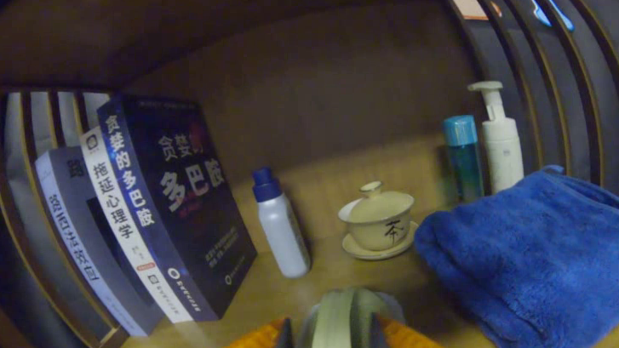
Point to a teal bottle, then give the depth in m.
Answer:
[464,156], 0.284 m

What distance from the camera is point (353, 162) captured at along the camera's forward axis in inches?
14.78

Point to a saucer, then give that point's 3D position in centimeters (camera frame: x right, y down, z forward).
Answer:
[364,253], at (5.9, 9.6, 28.1)

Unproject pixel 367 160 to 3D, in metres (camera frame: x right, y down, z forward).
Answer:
(0.078, -0.022, 0.374)

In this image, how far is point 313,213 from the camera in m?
0.388

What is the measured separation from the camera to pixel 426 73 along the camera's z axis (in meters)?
0.349

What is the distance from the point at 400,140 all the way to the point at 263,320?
305 mm

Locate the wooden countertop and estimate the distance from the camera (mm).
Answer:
(257, 297), 274 mm

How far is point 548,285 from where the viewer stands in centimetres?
9.4

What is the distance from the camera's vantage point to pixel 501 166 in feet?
0.903

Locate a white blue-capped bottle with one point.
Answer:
(281, 225)

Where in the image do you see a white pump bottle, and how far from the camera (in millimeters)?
[501, 139], 269 millimeters

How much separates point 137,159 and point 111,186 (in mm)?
46

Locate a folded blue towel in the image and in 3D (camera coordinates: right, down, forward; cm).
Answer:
[542, 259], at (14.2, 5.3, 11.8)

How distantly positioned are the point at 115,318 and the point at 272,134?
1.107 feet

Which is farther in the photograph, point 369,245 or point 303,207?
point 303,207

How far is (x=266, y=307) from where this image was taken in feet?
0.817

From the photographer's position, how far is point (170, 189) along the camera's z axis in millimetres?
255

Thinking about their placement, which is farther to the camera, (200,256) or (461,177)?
(461,177)

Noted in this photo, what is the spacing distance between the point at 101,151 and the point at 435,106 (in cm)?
40.8

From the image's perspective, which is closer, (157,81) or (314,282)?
(314,282)

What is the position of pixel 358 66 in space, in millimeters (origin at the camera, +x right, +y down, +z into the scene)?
(64, -172, 355)

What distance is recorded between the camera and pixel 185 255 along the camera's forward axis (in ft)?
0.783
